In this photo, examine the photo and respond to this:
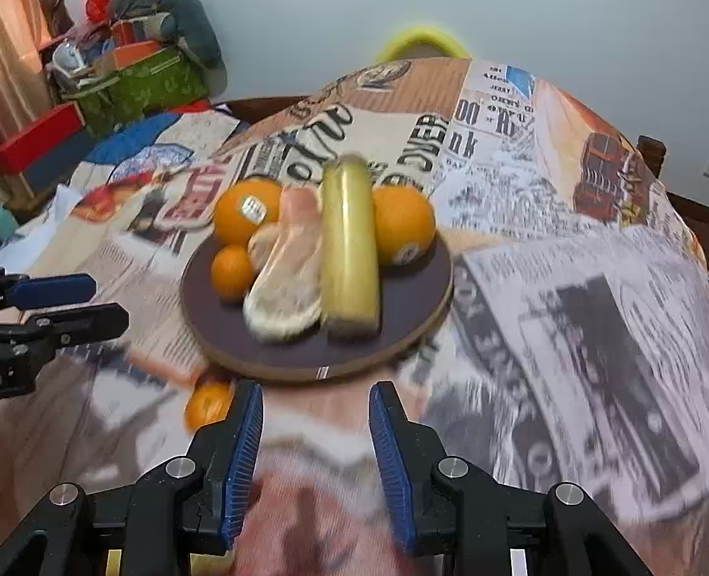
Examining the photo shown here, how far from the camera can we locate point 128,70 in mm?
1168

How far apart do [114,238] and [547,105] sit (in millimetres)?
597

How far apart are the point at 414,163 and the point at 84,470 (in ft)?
1.32

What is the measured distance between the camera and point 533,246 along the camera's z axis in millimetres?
292

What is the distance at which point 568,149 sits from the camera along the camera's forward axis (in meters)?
0.45

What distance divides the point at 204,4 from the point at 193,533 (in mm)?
1866

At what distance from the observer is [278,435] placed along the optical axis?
0.649 feet

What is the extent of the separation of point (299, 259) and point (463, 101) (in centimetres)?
39.9

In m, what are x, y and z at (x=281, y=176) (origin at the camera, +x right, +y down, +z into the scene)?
(-0.079, -0.123, 0.416)

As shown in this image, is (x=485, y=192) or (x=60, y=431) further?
(x=485, y=192)

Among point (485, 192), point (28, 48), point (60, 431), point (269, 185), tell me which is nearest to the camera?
point (60, 431)

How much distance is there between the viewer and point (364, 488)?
175 mm

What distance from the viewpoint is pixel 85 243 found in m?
0.38

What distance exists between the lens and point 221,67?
59.65 inches

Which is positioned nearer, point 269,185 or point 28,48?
point 269,185

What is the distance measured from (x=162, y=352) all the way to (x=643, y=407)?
1.077 ft

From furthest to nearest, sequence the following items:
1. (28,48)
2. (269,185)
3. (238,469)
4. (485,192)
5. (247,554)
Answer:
(28,48) > (485,192) > (269,185) > (247,554) > (238,469)

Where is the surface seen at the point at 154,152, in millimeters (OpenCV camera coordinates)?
(-507, -357, 879)

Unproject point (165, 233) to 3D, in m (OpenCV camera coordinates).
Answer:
(-0.171, -0.051, 0.327)

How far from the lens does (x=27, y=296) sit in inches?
6.55

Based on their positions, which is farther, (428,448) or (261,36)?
(261,36)

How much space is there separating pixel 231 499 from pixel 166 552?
0.071 feet

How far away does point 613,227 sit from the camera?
321 mm
